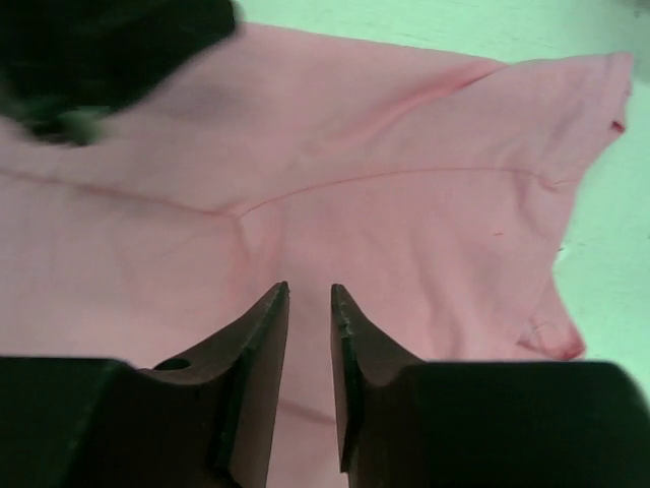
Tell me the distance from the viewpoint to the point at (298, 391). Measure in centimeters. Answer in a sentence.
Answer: The distance between the lens and the point at (298, 391) is 24.5 centimeters.
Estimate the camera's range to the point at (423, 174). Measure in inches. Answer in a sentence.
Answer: In camera coordinates, the point at (423, 174) has a depth of 9.8 inches.
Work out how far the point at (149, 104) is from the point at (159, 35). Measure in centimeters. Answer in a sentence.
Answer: In the real scene, the point at (149, 104) and the point at (159, 35) are separated by 13.9 centimeters, point to point.
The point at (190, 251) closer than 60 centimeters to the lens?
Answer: Yep.
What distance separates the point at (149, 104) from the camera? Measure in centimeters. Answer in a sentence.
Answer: From the lens, the point at (149, 104) is about 25.5 centimeters away.
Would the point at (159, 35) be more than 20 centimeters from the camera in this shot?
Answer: Nope.
